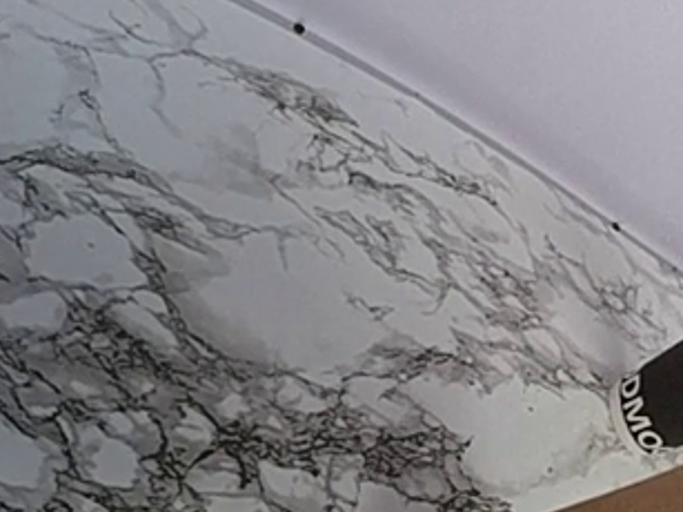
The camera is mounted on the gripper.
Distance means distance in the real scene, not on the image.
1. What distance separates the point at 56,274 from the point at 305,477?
About 0.149 m, straight-line.
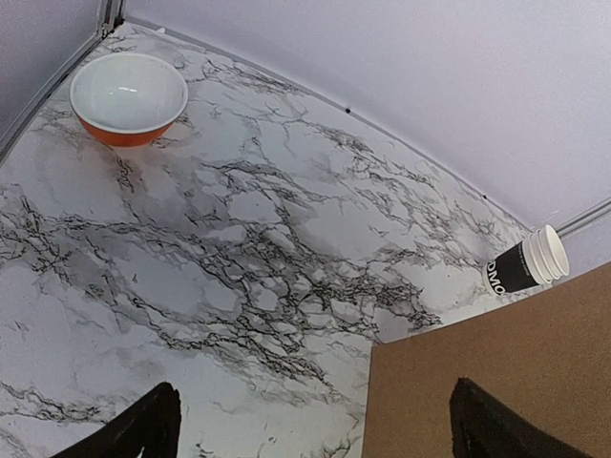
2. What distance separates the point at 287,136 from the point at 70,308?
About 0.321 m, straight-line.
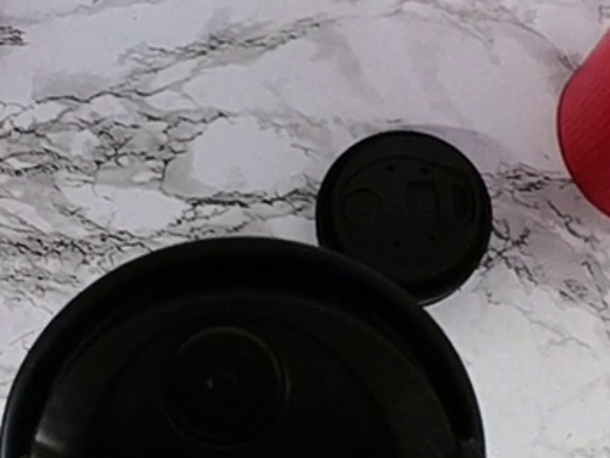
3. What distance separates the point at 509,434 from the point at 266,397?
About 0.240 m, straight-line.
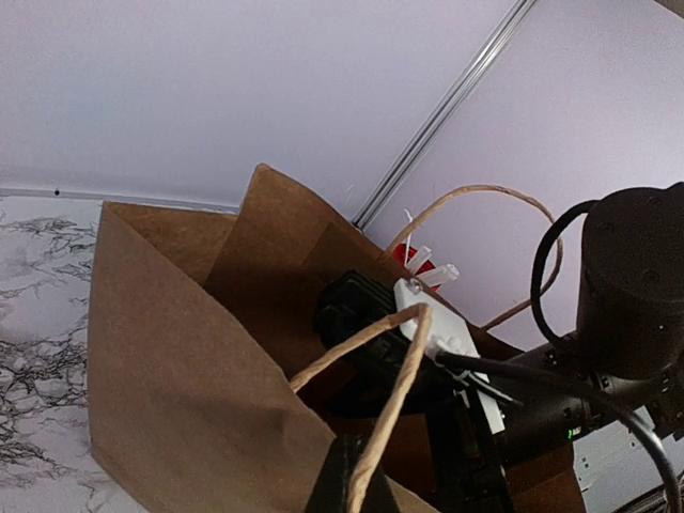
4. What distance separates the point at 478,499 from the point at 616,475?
About 0.735 m, straight-line.
